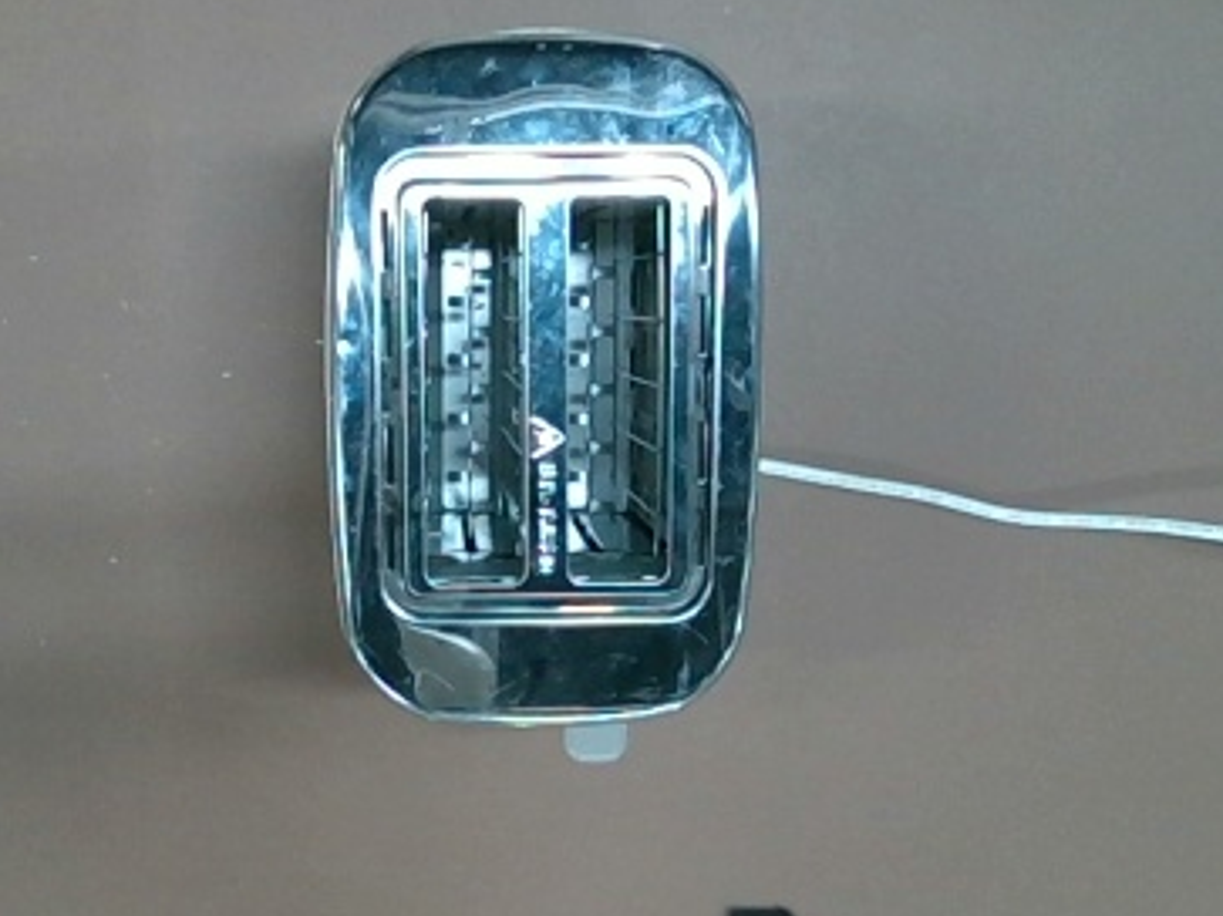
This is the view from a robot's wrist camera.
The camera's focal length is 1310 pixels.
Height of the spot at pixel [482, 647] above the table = 0.18 m
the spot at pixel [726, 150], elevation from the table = 0.18 m
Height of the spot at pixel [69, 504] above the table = 0.00 m
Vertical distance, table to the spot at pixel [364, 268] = 0.18 m
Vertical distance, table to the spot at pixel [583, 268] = 0.16 m
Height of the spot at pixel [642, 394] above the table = 0.17 m
